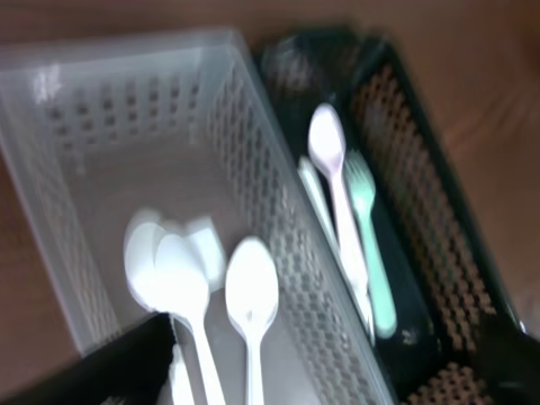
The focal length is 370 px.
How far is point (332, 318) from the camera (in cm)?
22.4
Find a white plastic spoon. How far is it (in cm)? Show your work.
Position in the image: (250, 287)
Endpoints: (231, 321), (272, 321)
Span in the image = 272 - 231 = 41 px
Actual span ≈ 3.0 cm
Distance = focal length · actual span / span in the image = 370 · 3.0 / 41 = 27.1 cm
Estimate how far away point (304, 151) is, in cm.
32.0
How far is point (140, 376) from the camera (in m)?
0.078
